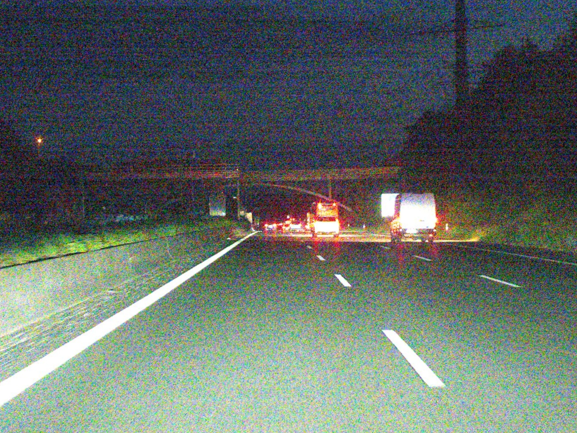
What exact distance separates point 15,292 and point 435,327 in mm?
5663

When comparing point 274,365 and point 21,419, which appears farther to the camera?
point 274,365

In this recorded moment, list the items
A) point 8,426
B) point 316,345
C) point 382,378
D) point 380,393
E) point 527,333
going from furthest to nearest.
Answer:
point 527,333, point 316,345, point 382,378, point 380,393, point 8,426

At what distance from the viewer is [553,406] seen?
39.9ft

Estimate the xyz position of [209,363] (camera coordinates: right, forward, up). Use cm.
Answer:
(-81, 1545, -150)

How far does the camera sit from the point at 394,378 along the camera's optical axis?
1432cm

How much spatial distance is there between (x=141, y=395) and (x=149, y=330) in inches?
281

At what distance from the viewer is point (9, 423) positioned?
440 inches

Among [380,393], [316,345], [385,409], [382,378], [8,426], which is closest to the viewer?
[8,426]

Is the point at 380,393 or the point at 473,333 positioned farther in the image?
the point at 473,333

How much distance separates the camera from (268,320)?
21882mm

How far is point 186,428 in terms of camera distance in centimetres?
1086

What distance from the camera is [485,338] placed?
18.6 m

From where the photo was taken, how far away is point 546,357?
53.1ft

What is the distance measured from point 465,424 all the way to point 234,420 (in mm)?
1728

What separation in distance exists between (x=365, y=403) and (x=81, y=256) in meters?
14.8

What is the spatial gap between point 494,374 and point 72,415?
183 inches

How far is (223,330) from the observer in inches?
782

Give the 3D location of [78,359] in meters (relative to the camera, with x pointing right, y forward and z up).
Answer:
(-2.24, 15.99, -1.51)

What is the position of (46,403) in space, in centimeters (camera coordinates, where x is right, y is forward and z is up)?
(-197, 1228, -152)

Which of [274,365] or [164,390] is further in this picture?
[274,365]

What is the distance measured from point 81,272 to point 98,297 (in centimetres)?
98

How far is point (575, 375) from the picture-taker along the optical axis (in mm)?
14406
